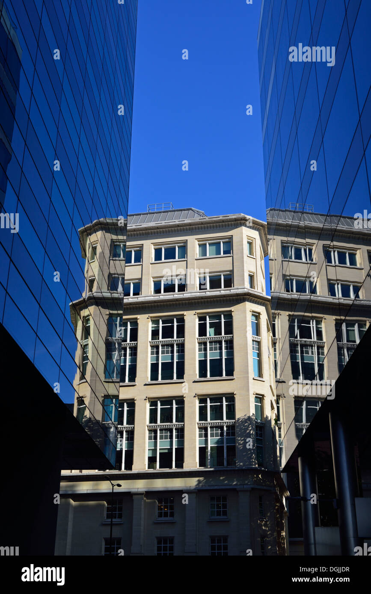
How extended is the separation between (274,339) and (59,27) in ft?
69.7

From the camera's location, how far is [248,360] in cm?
5544

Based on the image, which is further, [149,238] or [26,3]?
[149,238]

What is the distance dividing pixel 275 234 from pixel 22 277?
20748 millimetres

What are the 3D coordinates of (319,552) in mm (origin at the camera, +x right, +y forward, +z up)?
(5973, 26359, -11458)

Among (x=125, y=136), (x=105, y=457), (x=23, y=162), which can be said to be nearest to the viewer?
(x=23, y=162)

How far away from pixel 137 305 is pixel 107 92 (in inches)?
1162

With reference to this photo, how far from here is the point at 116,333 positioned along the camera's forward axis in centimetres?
3662

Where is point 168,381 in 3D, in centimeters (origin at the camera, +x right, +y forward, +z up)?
(-163, 5622, -810)

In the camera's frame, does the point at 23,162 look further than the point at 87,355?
No

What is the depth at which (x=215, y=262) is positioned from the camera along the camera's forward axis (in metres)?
61.9

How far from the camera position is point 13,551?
2098 centimetres

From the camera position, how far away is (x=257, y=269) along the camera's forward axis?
62.2m

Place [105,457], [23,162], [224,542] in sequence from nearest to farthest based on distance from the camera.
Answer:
[23,162] < [105,457] < [224,542]

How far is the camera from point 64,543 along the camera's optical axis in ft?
167

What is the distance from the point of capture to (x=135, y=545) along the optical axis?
49.5 metres

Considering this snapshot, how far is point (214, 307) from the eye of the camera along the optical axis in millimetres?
59125

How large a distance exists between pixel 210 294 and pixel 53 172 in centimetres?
3776

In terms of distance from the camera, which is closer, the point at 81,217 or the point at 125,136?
the point at 81,217

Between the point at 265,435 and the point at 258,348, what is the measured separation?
8648 mm

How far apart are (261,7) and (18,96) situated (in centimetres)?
3117

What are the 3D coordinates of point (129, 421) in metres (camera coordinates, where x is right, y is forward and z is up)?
(-5.35, 55.78, -11.85)
